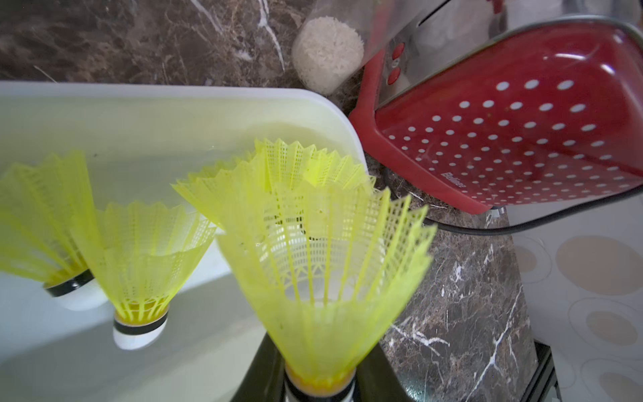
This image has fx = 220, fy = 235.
Query: Need depth of point 142,91 from the camera.
Result: 0.110 m
Query: distance between point 333,56 and point 315,165?
Result: 0.112 m
Query: Quick one: depth of point 425,76?
Result: 0.184 m
Query: Check whether the distance from the camera to point 315,165 exceeds 0.1 m. Yes or no?
Result: Yes
Query: Is it the case that point 518,382 lies farther from the camera than point 414,83? Yes or no?
Result: Yes
Query: distance from camera to point 333,56?
Result: 0.210 m
Query: Depth of point 444,50 from the viewer?
Result: 0.176 m
Query: Please compute the straight-line distance between point 425,76 and point 142,91.
Result: 0.194 m
